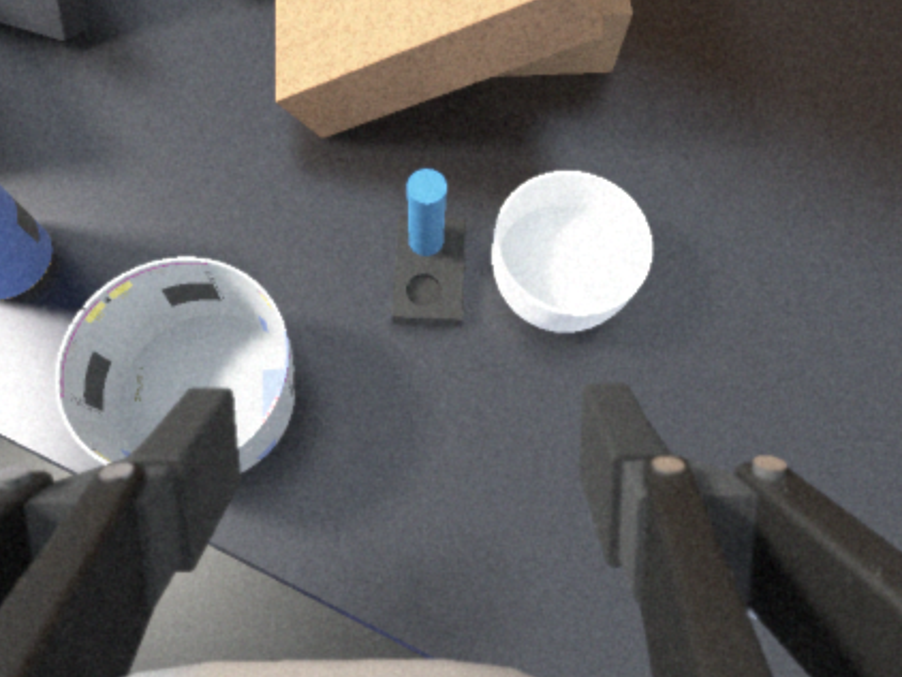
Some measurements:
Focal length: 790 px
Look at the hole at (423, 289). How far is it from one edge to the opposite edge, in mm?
20
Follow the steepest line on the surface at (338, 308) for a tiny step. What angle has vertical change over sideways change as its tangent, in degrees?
0
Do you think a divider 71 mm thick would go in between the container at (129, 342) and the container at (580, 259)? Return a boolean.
true
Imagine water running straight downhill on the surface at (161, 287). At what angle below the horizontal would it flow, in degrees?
86
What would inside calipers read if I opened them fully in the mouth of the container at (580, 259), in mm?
84
